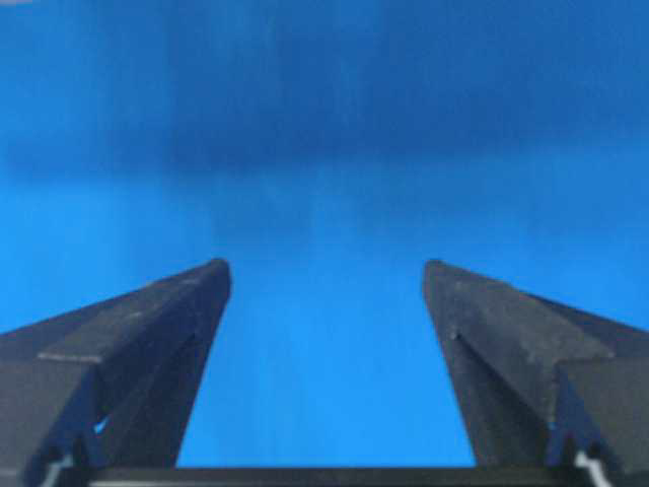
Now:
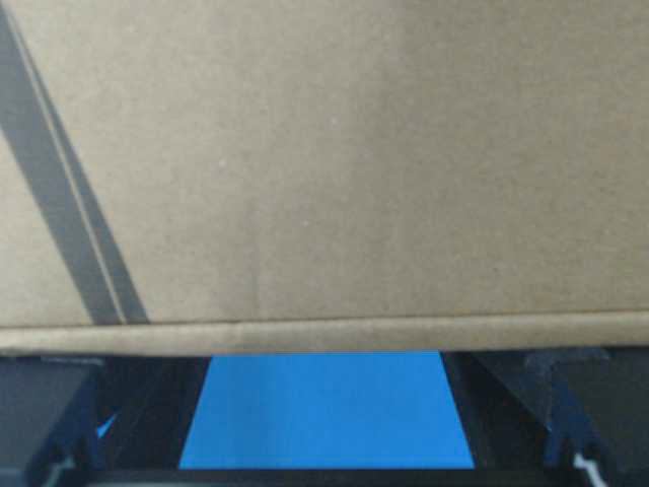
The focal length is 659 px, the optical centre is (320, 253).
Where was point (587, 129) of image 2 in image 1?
out of view
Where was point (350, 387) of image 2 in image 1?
[349, 206]
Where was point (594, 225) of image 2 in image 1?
out of view
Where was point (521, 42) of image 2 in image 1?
out of view
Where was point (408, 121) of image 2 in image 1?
out of view
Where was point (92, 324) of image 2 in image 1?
out of view
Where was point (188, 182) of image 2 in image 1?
out of view
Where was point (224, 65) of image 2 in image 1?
out of view
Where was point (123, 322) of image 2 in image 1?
out of view
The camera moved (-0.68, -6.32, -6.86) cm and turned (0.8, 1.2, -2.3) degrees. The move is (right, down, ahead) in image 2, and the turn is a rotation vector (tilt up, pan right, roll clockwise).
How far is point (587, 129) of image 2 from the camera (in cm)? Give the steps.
Match in image 1: out of view, so can't triangulate
Estimated depth ≈ 7.9 cm
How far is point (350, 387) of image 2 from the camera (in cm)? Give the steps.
Match in image 1: (349, 206)
Lens distortion: small
With the camera's turn undone = (349, 206) rotated by (-0.8, -1.2, 2.3) degrees = (337, 216)
Shift in y = 216 - 387 = -171 px
Pixels from centre = 216 - 253 = -37 px
Depth = (focal length × move down - pixels from centre × move ahead) / shift = (659 × (-6.32) - (-37) × (-6.86)) / (-171) = (-4164.88 - 253.82) / (-171) = -4418.7 / (-171) = 25.8 cm
